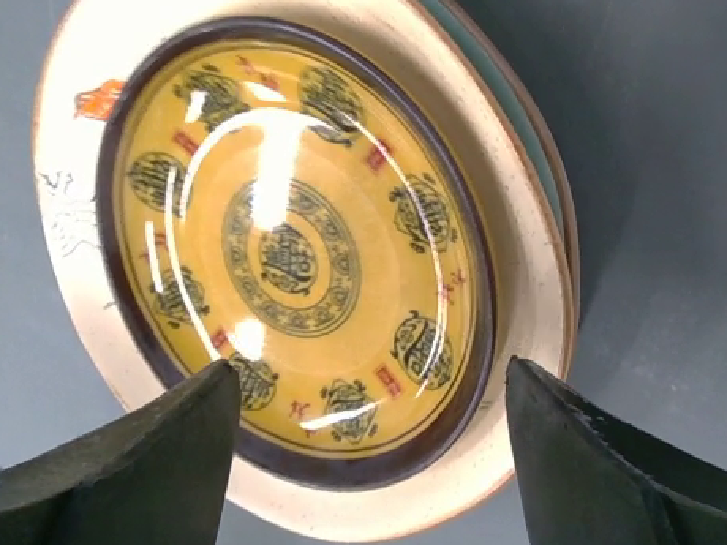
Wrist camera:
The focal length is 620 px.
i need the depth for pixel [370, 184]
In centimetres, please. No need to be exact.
18 centimetres
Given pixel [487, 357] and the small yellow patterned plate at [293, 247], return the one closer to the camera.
pixel [487, 357]
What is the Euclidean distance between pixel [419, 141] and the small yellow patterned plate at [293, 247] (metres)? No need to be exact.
0.06 metres
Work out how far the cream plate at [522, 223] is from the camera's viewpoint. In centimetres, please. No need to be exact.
15 centimetres
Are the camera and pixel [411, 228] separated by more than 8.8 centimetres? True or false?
true
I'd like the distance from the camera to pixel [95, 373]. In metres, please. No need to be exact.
0.33 metres
